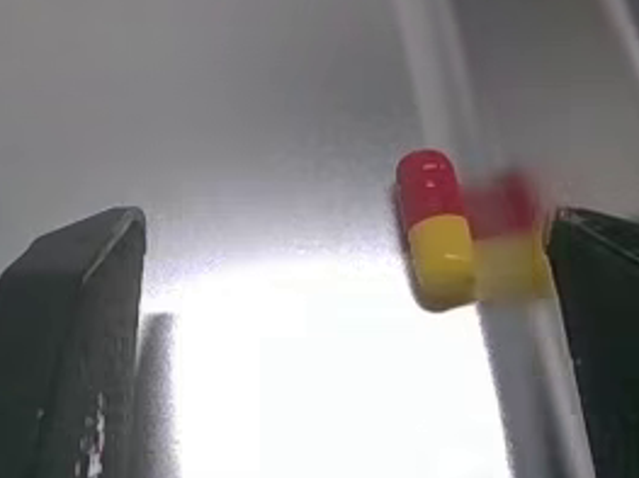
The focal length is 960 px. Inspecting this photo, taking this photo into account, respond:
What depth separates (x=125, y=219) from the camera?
0.338 feet

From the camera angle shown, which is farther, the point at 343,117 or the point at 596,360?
the point at 343,117

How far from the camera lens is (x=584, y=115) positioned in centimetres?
11.4

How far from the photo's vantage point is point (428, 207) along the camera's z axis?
119mm

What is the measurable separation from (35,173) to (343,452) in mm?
55

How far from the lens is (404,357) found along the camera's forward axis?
117mm

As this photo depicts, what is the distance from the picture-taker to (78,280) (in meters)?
0.081

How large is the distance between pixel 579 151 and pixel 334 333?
0.119ft

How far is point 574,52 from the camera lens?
0.116m

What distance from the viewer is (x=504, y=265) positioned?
119 millimetres

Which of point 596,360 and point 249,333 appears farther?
point 249,333

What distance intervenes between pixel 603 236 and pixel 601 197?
14mm

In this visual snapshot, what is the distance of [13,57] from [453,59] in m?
0.063

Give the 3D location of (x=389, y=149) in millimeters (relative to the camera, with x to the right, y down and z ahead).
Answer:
(9, -12, 131)

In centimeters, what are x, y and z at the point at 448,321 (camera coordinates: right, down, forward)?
(1.5, 1.0, 11.9)

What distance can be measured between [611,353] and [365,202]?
0.044 m

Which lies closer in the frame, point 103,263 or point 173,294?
point 103,263

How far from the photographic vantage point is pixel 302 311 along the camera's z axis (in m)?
0.119

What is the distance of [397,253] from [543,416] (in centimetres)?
2.7

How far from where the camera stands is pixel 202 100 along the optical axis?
13.3cm

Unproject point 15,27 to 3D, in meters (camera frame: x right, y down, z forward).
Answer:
(-0.045, -0.031, 0.137)
